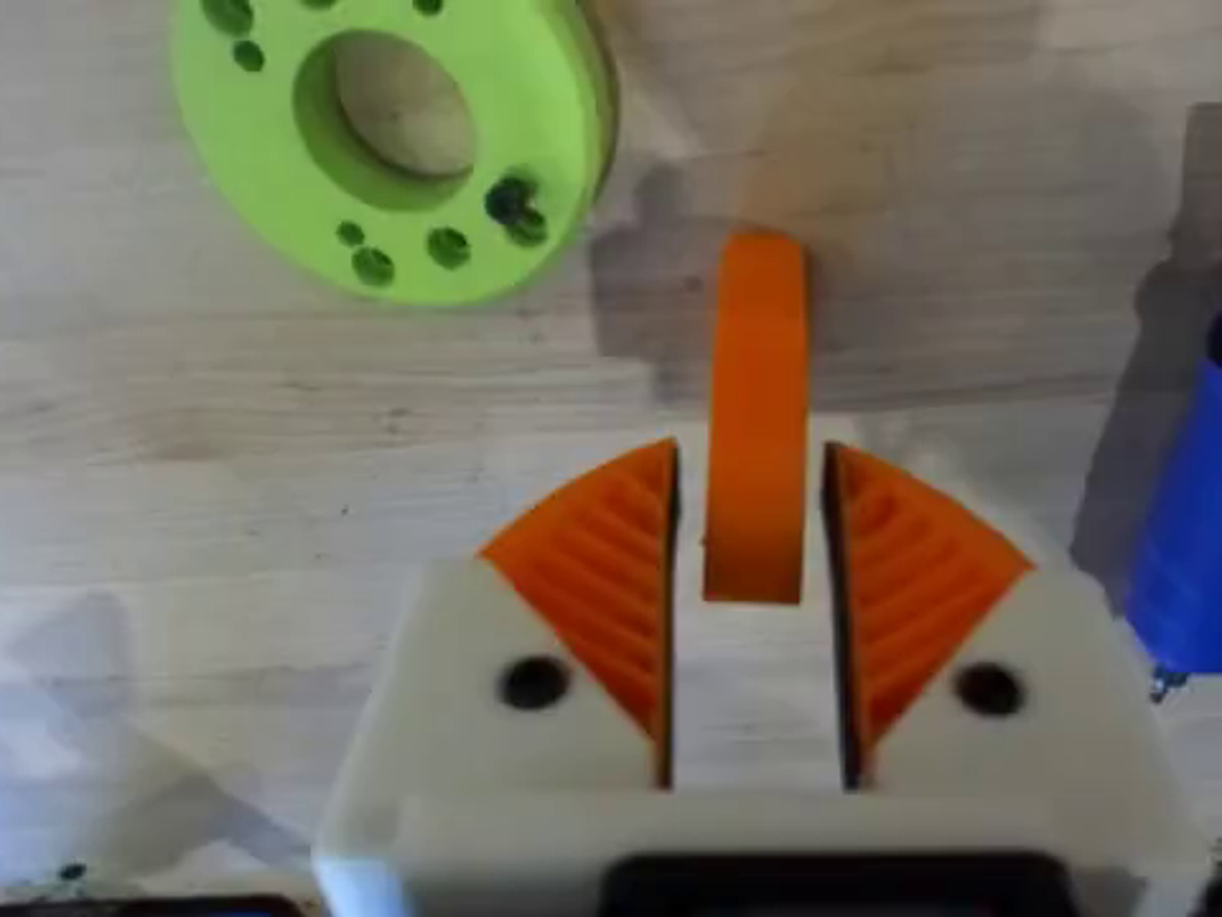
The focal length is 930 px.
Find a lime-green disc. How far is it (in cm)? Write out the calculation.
Position in the image: (418, 240)
Edge pixels: (202, 152), (609, 152)
Apparent size = 609 − 202 = 407 px
Physical size ≈ 8.7 cm
Distance from the camera = focal length × physical size ÷ apparent size = 930 × 8.7 ÷ 407 = 19.9 cm
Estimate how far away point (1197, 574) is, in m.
0.241
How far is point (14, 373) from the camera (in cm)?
25.7
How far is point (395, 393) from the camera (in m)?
0.259
